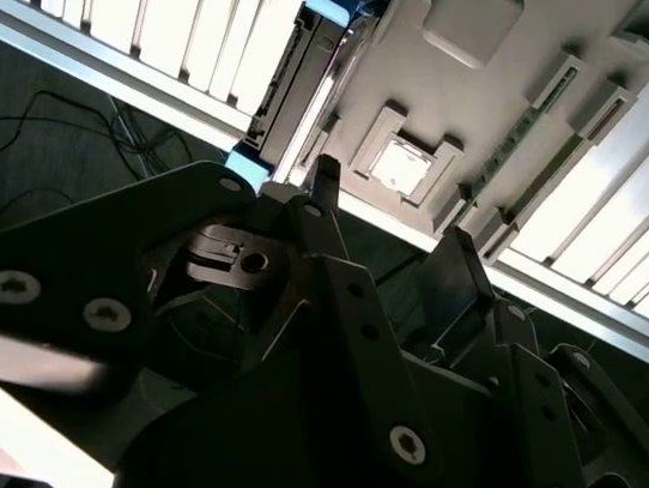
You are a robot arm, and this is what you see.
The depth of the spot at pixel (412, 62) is 31.2 centimetres.
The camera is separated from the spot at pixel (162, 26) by 33.9 centimetres.
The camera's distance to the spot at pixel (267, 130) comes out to 20.0 centimetres.
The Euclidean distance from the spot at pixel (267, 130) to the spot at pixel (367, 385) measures 15.1 centimetres.
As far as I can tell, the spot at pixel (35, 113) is 133.2 centimetres from the camera.
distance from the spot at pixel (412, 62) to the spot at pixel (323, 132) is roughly 7.5 centimetres
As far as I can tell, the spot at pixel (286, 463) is 6.3 centimetres from the camera.
